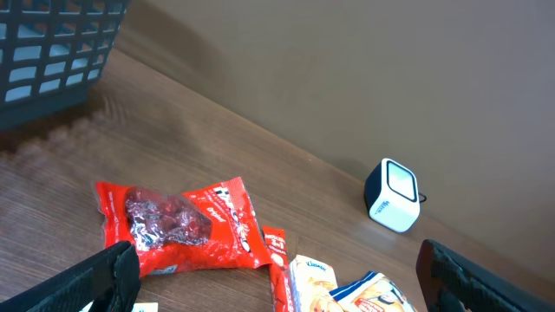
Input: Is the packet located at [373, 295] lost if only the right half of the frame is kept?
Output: no
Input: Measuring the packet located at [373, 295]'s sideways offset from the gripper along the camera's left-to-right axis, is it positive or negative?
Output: positive
